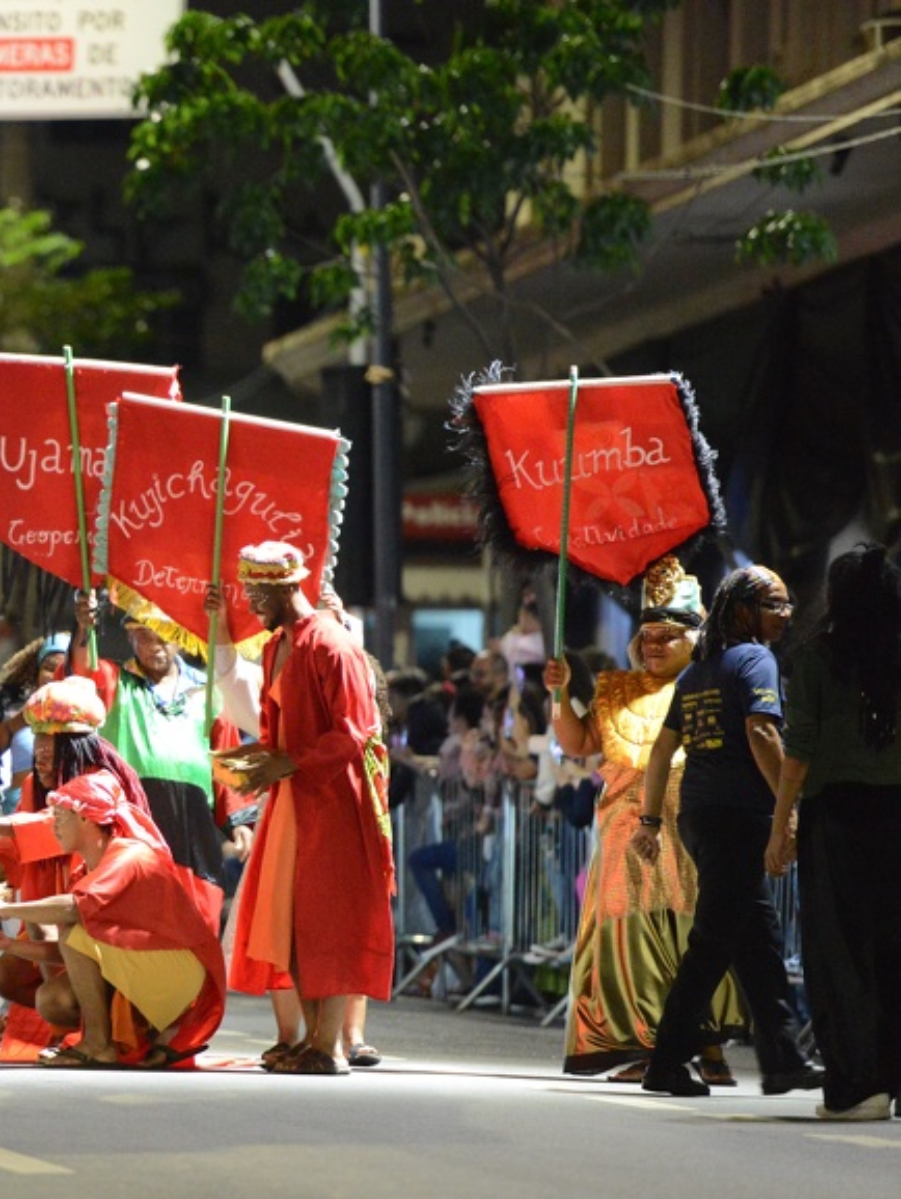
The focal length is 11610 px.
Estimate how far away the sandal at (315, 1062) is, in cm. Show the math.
Opposite edges: (270, 1069), (350, 1070)
True size ≈ 27.8 cm
Size in the image = √((350 - 270)² + (1070 - 1069)²) = 80 px
Depth = focal length × true size / size in the image = 11610 × 27.8 / 80 = 4034.5 cm
